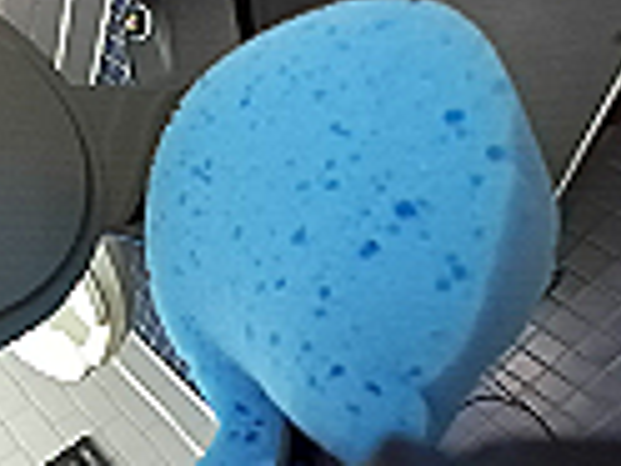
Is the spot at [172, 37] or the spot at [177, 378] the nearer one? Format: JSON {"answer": "spot at [172, 37]"}
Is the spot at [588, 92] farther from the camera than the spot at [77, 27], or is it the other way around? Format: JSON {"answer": "spot at [77, 27]"}
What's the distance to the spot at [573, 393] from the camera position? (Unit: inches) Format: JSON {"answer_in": 29.3}
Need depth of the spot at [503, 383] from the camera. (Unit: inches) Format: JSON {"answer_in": 31.1}
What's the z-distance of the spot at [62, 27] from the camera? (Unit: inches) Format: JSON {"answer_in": 42.9}
